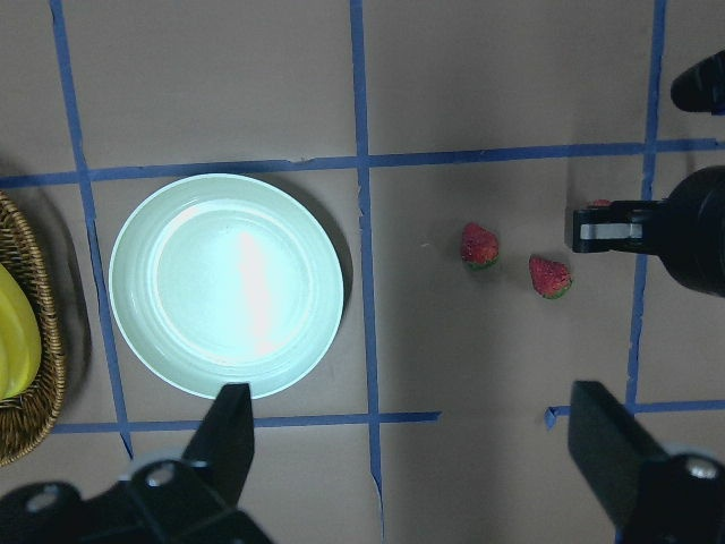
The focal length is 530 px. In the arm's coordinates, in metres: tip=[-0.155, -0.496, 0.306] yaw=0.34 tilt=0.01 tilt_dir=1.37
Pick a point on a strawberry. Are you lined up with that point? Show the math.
Strawberry: at (479, 244)
Spot straight below the gripper: (391, 245)
Offset right in the image: about 0.071 m
Offset up in the image: about 0.003 m
Image right, in the arm's axes = (cos(yaw), sin(yaw)) = (cos(0.34), sin(0.34)) = (0.943, 0.333)
Image up, in the arm's axes = (-sin(yaw), cos(yaw)) = (-0.333, 0.943)
Move = offset right * image right + offset up * image up = 0.071 * (0.943, 0.333) + 0.003 * (-0.333, 0.943) = (0.066, 0.026) m
Goal = tip + move = (-0.155, -0.496) + (0.066, 0.026) = (-0.089, -0.470) m
Distance to move = sqrt(0.066^2 + 0.026^2) = 0.071 m
Lined up (within 0.02 m)? 0.071 >= 0.02, so no
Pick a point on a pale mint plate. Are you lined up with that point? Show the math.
Pale mint plate: at (224, 289)
Spot straight below the gripper: (391, 245)
Offset right in the image: about -0.146 m
Offset up in the image: about -0.037 m
Image right, in the arm's axes = (cos(yaw), sin(yaw)) = (cos(0.34), sin(0.34)) = (0.943, 0.333)
Image up, in the arm's axes = (-sin(yaw), cos(yaw)) = (-0.333, 0.943)
Move = offset right * image right + offset up * image up = -0.146 * (0.943, 0.333) + (-0.037) * (-0.333, 0.943) = (-0.125, -0.084) m
Goal = tip + move = (-0.155, -0.496) + (-0.125, -0.084) = (-0.280, -0.580) m
Distance to move = sqrt((-0.125)^2 + (-0.084)^2) = 0.151 m
Lined up (within 0.02 m)? 0.151 >= 0.02, so no
